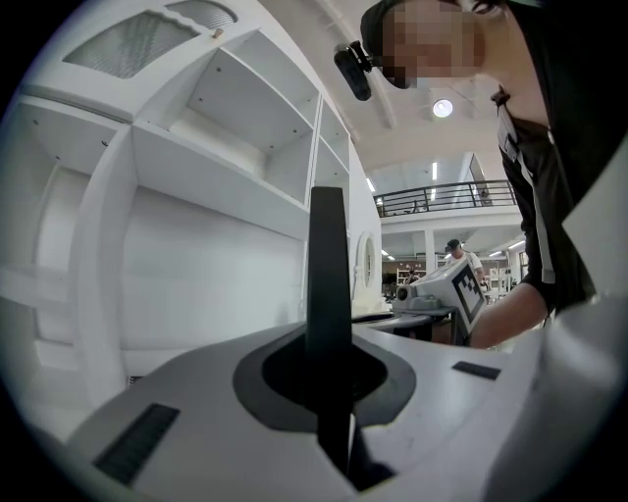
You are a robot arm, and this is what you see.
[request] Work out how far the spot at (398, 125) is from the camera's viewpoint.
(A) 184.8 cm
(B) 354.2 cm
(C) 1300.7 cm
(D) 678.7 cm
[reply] (B) 354.2 cm
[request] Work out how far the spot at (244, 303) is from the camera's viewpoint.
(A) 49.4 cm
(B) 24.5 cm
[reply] (A) 49.4 cm
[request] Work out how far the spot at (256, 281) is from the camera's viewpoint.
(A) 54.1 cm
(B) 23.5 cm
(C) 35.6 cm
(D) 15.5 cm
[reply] (A) 54.1 cm
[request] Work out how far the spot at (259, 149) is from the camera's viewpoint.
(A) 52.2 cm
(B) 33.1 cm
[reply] (A) 52.2 cm
